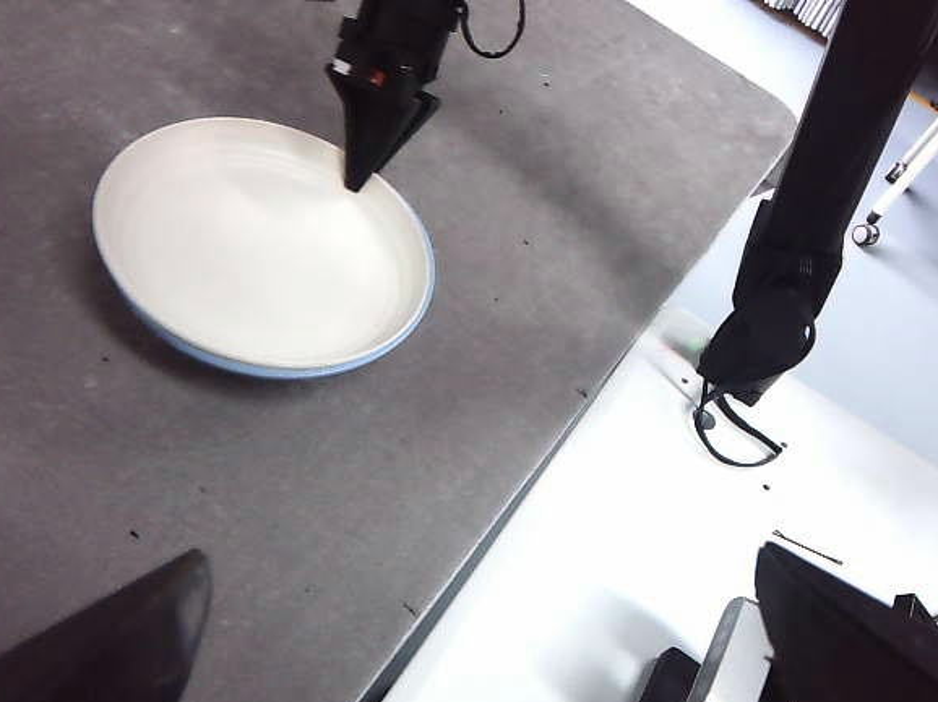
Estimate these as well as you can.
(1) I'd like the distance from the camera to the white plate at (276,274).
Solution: ~20.5 in
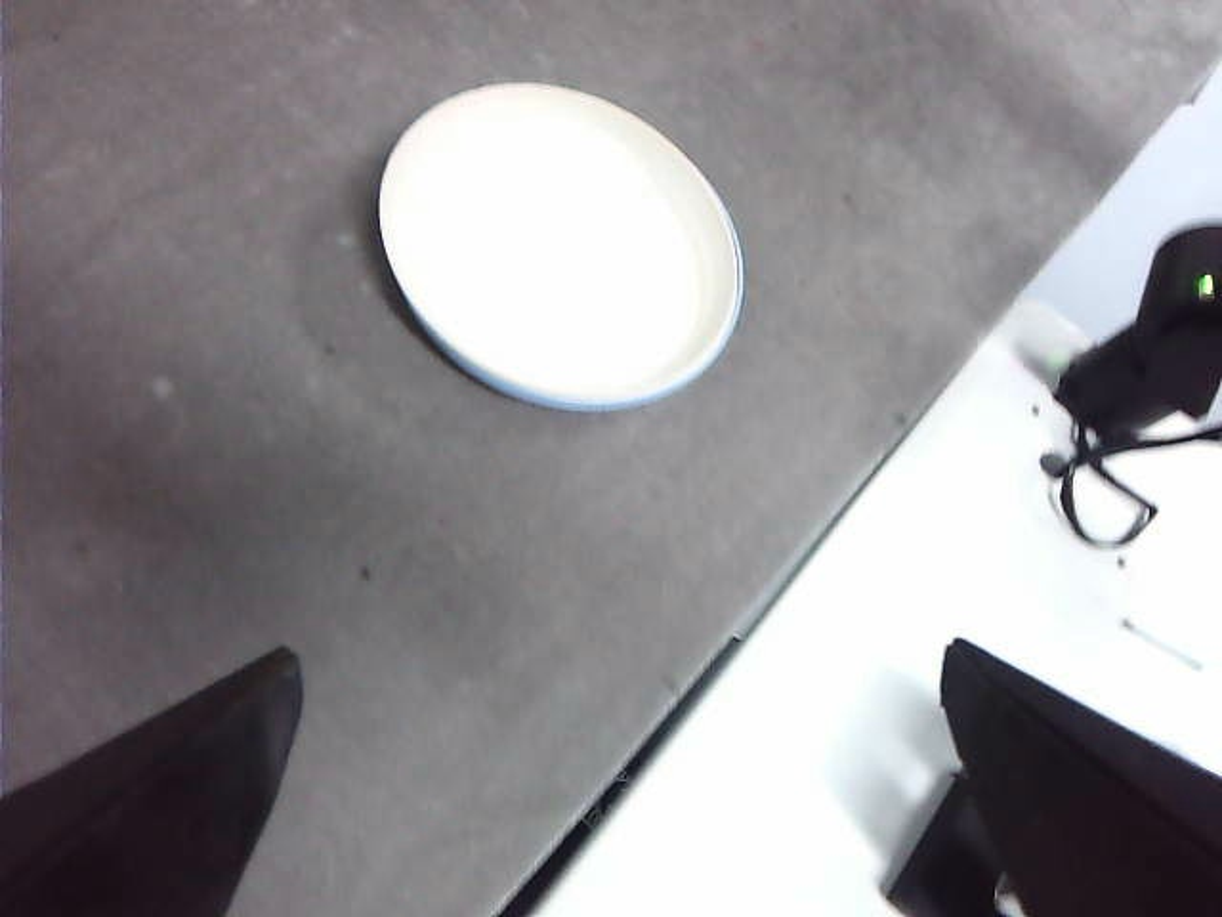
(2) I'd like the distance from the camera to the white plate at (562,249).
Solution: ~20.0 in
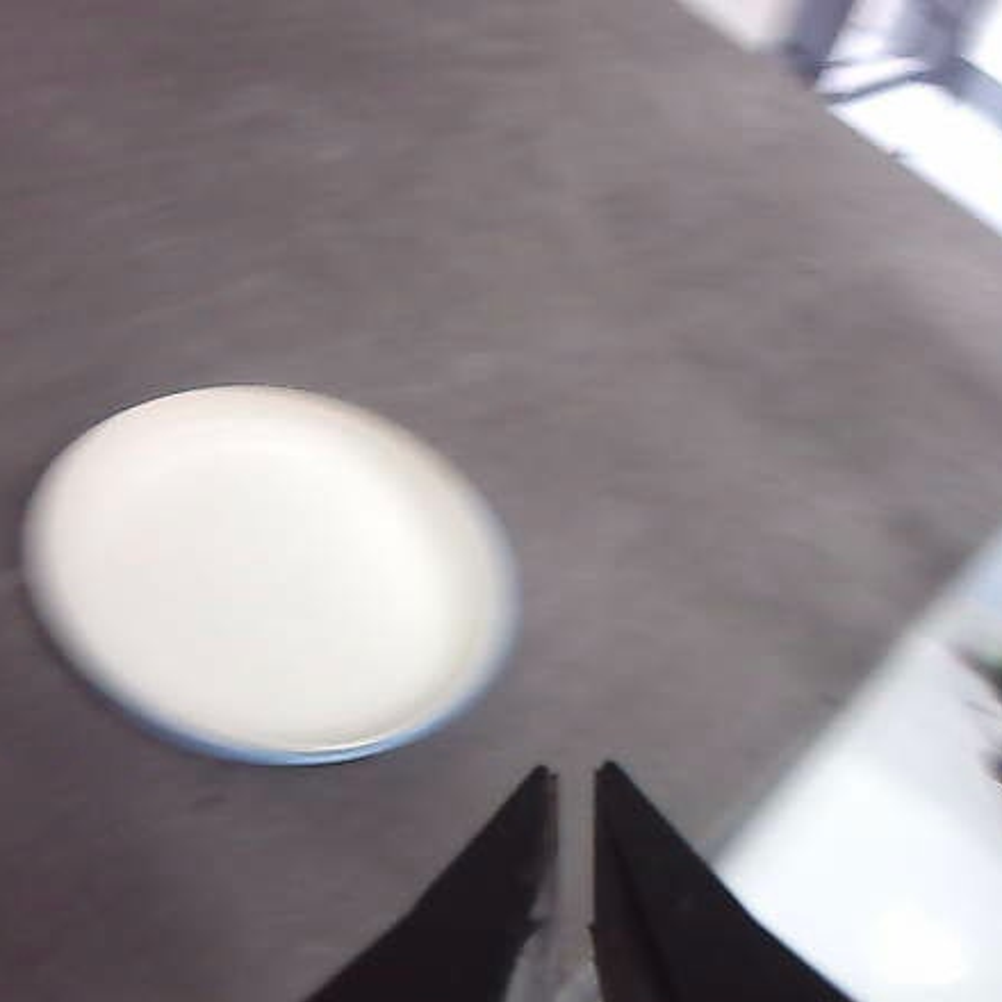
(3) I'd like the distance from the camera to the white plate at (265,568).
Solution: ~19.7 in
